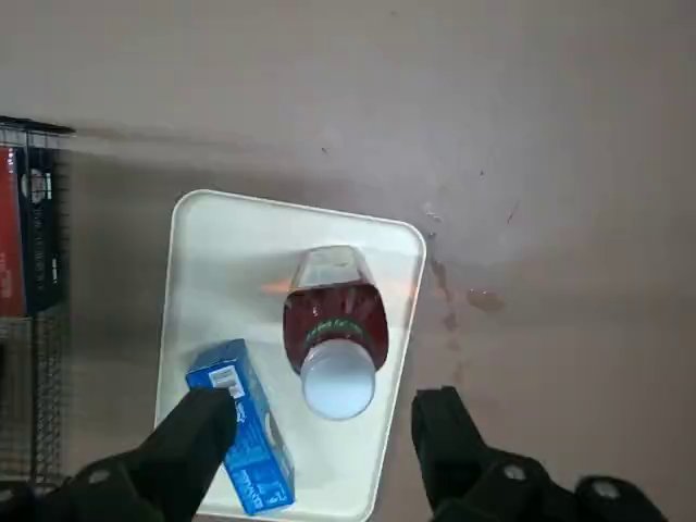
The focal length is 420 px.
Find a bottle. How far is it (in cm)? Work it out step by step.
Location: (334, 318)
Edges: (284, 332), (387, 332)
Span in the image = 387 - 284 = 103 px
Physical span ≈ 7.0 cm
Distance from the camera = focal length · physical span / span in the image = 420 · 7.0 / 103 = 28.5 cm
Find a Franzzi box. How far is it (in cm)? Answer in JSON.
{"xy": [257, 462], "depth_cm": 43.1}
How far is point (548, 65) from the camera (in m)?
0.43
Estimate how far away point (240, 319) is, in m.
0.46
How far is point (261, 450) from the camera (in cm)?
42.8
